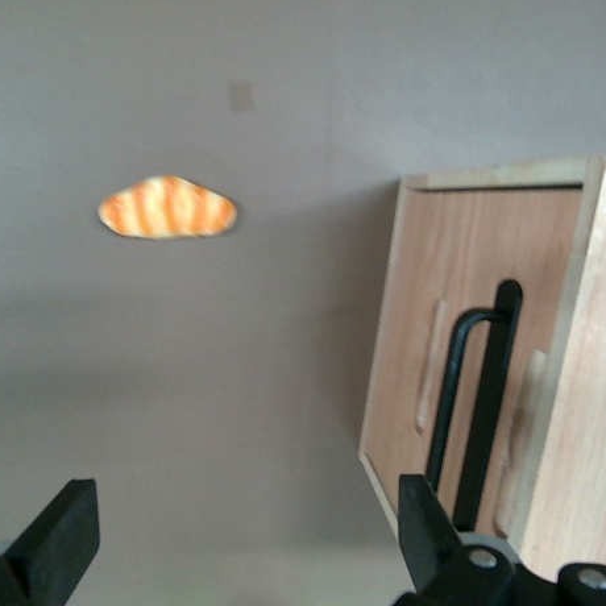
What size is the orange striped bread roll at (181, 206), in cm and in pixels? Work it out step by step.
True size ≈ 13.5 cm
Edges: (100, 206), (233, 206)
Apparent size = 233 - 100 = 133 px
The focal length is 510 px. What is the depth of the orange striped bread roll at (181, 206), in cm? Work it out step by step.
Depth = focal length · true size / apparent size = 510 · 13.5 / 133 = 51.8 cm
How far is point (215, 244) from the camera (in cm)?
56.3
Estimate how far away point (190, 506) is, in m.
0.620
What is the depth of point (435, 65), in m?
0.548
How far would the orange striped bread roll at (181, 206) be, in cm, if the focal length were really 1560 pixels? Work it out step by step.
Depth = focal length · true size / apparent size = 1560 · 13.5 / 133 = 158.3 cm
